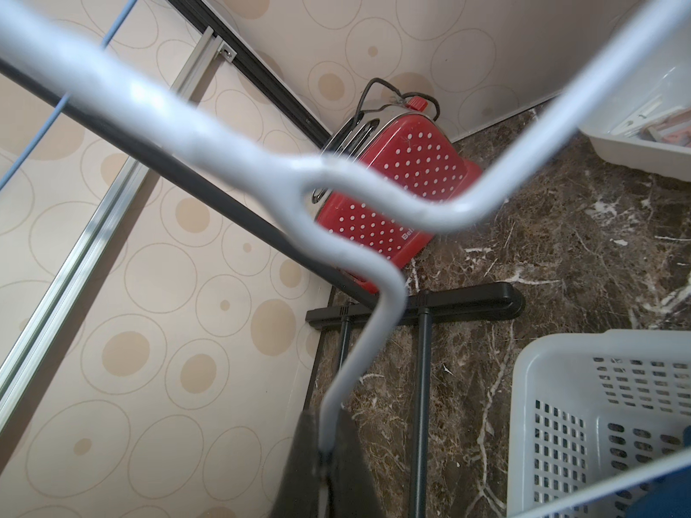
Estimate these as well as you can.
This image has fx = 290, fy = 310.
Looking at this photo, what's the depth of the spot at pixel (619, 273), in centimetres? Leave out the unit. 33
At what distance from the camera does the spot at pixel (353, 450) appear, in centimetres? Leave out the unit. 7
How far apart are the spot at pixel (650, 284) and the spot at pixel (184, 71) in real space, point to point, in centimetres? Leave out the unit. 69
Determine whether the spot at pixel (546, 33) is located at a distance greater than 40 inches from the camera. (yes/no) no
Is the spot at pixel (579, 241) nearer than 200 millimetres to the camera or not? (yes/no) no
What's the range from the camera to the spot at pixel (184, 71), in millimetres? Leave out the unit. 485
